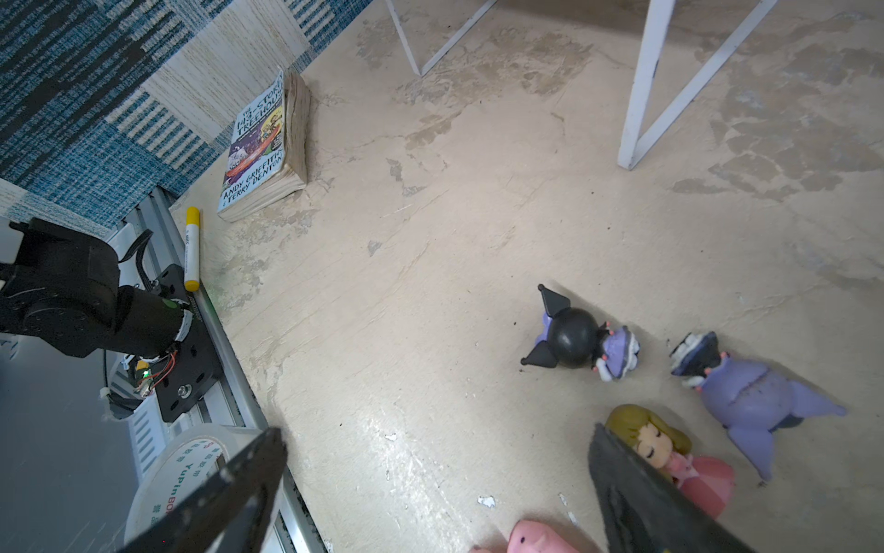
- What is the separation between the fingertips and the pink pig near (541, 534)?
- The Euclidean distance from the gripper fingertips to the pink pig near (541, 534) is 13.1 cm.
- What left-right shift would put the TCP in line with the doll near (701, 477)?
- The lateral offset of the doll near (701, 477) from the gripper fingertips is 13.1 cm right.
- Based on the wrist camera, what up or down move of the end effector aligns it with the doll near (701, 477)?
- In the end effector's frame, the doll near (701, 477)'s up/down displacement from the approach line is 6.5 cm down.
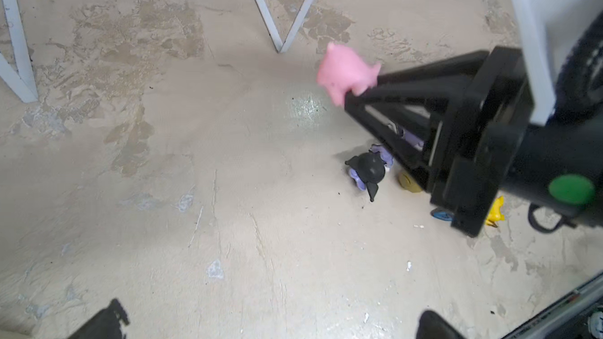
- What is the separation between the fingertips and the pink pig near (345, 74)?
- The Euclidean distance from the gripper fingertips to the pink pig near (345, 74) is 16.4 cm.
